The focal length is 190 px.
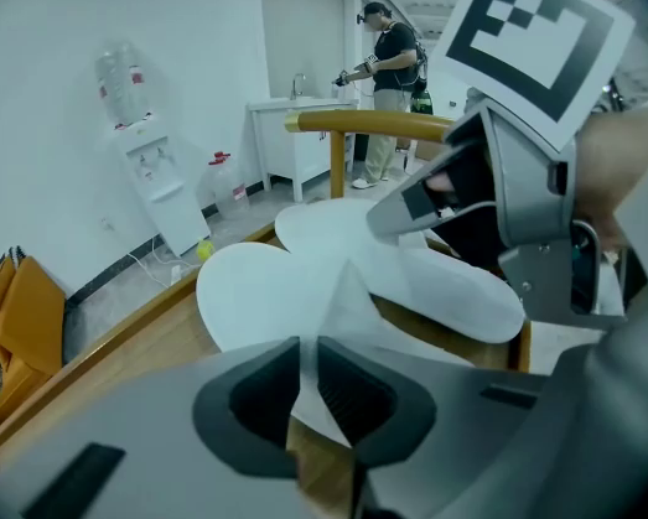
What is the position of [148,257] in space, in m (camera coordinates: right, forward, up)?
(-1.283, 1.032, -0.004)

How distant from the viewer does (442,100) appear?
317.2 centimetres

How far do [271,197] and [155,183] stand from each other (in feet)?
3.24

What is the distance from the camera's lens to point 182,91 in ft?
2.35

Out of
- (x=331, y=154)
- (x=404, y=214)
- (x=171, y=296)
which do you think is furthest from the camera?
(x=331, y=154)

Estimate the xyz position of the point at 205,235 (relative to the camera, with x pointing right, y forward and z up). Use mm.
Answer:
(-839, 1158, 159)

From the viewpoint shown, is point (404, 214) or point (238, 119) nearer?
point (404, 214)

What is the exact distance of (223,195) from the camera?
121.8 centimetres

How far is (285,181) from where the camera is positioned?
5.955ft

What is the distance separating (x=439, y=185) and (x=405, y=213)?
3.0cm

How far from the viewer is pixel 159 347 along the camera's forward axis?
0.395ft

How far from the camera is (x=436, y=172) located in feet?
0.28

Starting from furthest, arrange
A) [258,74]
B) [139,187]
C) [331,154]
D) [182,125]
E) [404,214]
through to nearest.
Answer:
[258,74]
[182,125]
[139,187]
[331,154]
[404,214]

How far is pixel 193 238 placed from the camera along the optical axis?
1.09 m

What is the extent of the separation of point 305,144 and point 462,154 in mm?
1482

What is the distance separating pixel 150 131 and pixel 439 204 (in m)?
1.21

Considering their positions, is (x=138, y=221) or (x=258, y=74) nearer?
(x=138, y=221)

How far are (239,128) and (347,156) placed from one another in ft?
3.68

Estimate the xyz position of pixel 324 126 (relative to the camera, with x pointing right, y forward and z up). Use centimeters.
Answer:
(0.3, 20.2, 16.6)

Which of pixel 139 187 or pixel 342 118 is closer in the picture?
pixel 342 118

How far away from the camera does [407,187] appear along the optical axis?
0.11m

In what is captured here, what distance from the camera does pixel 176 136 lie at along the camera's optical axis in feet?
2.81

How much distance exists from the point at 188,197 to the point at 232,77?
3.205 feet
